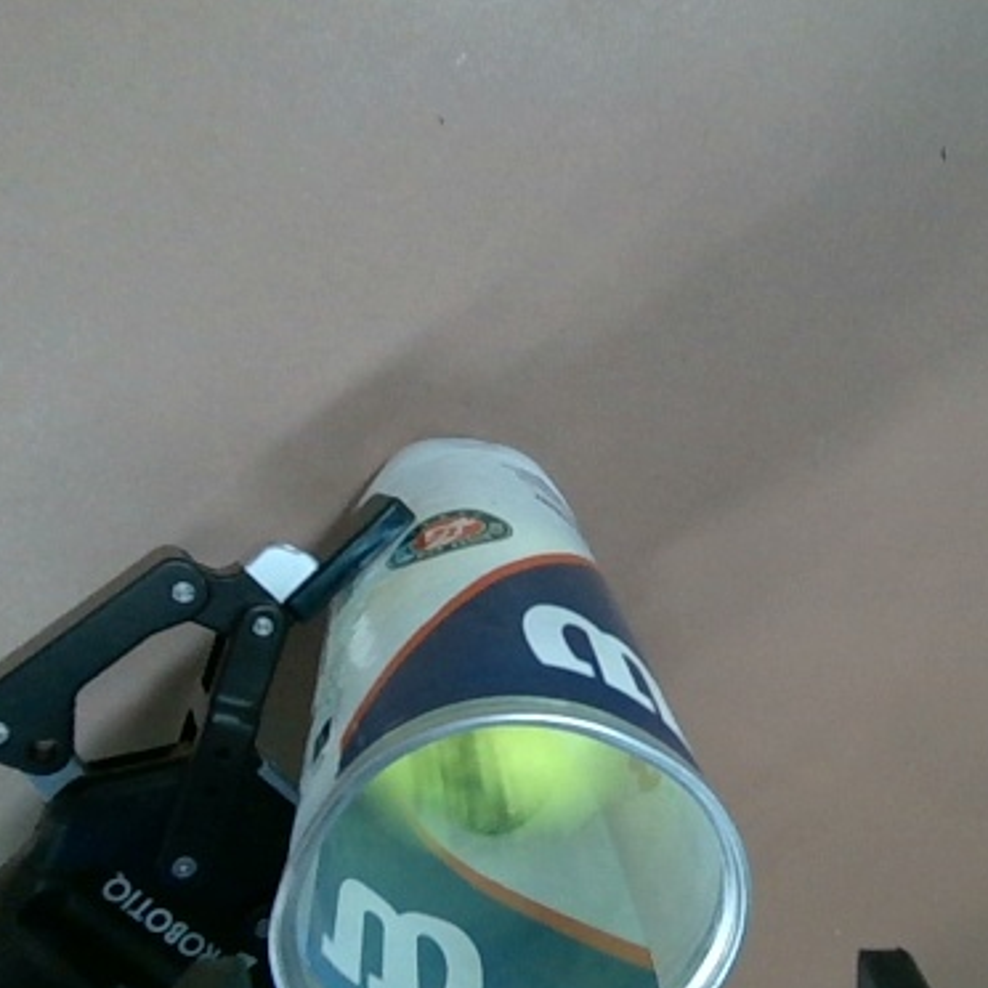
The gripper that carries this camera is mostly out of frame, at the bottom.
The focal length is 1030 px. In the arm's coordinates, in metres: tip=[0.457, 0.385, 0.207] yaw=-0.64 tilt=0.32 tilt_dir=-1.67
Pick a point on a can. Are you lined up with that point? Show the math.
Can: pixel (508, 912)
Spot straight below the gripper: (527, 801)
Offset right in the picture ≈ -0.006 m
Offset up in the picture ≈ -0.017 m
Picture right, in the arm's axes = (cos(yaw), sin(yaw)) = (cos(-0.64), sin(-0.64)) = (0.802, -0.597)
Picture up, in the arm's axes = (-sin(yaw), cos(yaw)) = (0.597, 0.802)
Move = offset right · picture right + offset up · picture up = -0.006 · (0.802, -0.597) + (-0.017) · (0.597, 0.802) = (-0.015, -0.010) m
New position = tip + move = (0.457, 0.385) + (-0.015, -0.010) = (0.442, 0.375) m
Distance to move = √((-0.015)² + (-0.010)²) = 0.018 m
Lined up (within 0.02 m)? 0.018 < 0.02, so yes
